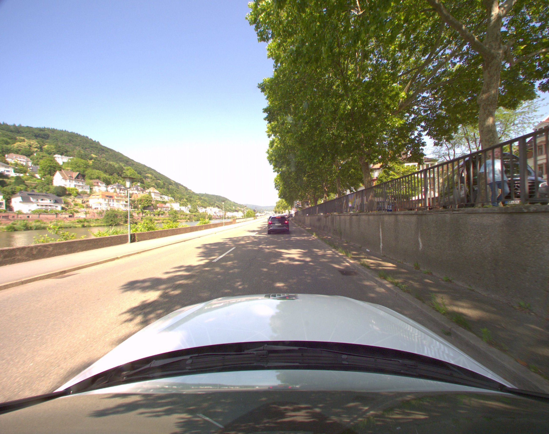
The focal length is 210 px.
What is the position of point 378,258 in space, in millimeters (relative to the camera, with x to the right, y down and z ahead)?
(3111, 1322, 6385)

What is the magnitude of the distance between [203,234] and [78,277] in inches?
520

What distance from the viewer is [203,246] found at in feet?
36.0

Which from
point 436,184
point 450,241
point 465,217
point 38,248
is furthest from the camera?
point 38,248

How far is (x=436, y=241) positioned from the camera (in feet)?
14.6

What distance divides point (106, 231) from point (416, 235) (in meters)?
17.1

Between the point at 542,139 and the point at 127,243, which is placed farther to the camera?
the point at 127,243

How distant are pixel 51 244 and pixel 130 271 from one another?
584 cm

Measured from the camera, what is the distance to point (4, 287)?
5045 millimetres

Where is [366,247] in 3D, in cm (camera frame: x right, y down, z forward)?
(349, 124, 818)

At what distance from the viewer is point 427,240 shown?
4710 millimetres

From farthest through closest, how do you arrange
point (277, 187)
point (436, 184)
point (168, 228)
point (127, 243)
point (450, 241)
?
1. point (277, 187)
2. point (168, 228)
3. point (127, 243)
4. point (436, 184)
5. point (450, 241)

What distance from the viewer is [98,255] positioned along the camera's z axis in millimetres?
9061

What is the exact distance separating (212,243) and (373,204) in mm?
8793

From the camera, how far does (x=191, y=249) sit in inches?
392

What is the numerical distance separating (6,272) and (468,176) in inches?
482

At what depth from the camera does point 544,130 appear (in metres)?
2.67

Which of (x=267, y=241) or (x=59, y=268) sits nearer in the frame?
(x=59, y=268)

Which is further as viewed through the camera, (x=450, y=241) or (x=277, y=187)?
(x=277, y=187)

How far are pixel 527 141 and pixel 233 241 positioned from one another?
11.7 m

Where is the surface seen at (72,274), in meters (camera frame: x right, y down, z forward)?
(-6.37, 1.80, 6.36)

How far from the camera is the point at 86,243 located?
10377 millimetres

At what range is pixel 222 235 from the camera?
1734 cm
